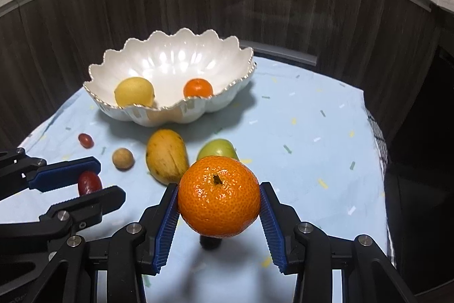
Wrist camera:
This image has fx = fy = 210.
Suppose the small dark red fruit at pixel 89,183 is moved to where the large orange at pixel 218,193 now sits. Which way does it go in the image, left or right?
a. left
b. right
b

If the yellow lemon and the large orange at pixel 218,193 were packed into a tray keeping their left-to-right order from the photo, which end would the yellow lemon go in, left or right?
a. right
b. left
b

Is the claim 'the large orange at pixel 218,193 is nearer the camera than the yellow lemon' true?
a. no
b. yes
b

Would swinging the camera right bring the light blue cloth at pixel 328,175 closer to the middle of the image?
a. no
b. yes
b

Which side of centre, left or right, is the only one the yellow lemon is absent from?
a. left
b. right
b

